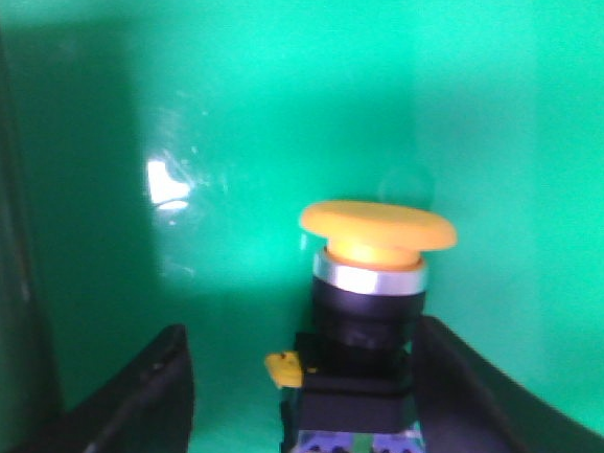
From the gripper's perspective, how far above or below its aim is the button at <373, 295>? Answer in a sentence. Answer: Nudge it 15 millimeters up.
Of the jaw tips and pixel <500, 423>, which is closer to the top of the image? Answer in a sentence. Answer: The jaw tips are nearer the top of the image than pixel <500, 423>.
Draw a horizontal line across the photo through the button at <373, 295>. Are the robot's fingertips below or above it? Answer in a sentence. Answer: The robot's fingertips appear below the button at <373, 295> in the photo.
